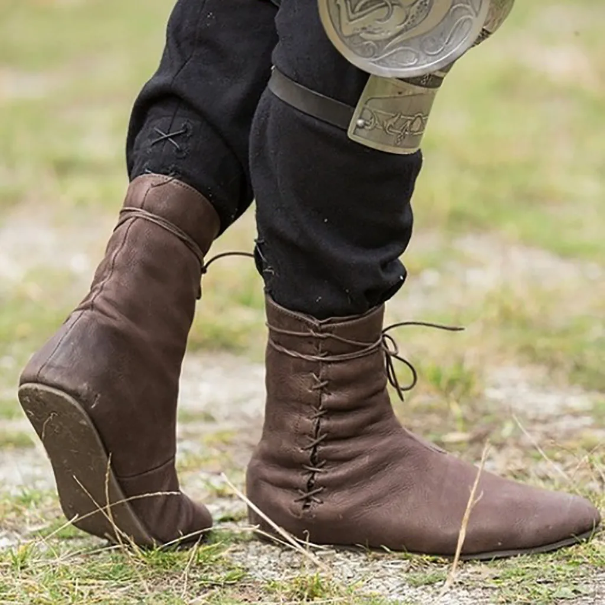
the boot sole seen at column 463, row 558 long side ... 0.28 meters
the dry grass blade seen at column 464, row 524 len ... 0.13 meters
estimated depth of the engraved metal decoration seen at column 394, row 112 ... 1.44 meters
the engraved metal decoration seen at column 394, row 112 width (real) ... 0.07 meters
